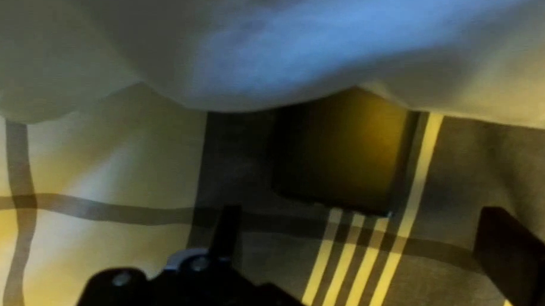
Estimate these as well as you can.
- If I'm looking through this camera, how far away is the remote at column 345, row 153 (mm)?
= 163
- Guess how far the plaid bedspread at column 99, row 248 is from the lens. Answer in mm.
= 199
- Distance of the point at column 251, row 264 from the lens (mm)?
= 198
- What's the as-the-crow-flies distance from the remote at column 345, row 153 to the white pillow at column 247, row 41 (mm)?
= 77
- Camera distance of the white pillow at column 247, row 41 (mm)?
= 98
